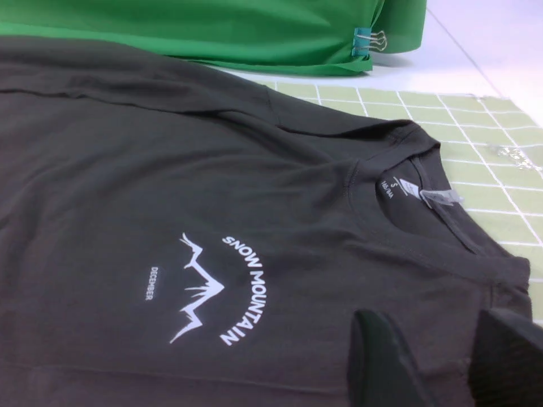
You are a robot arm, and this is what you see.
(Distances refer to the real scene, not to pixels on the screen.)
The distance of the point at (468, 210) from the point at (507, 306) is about twelve centimetres.
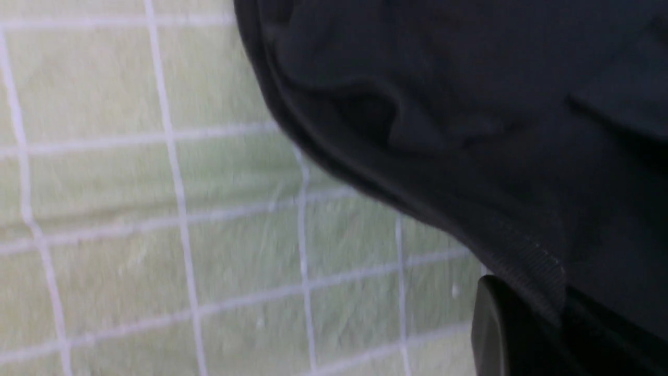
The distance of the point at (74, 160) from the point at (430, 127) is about fifteen centimetres.
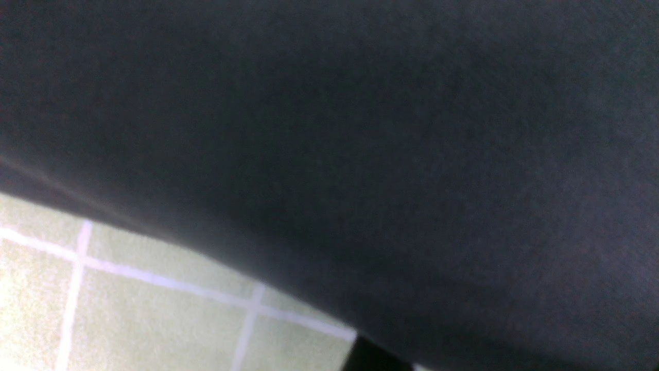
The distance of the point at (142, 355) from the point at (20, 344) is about four centimetres.
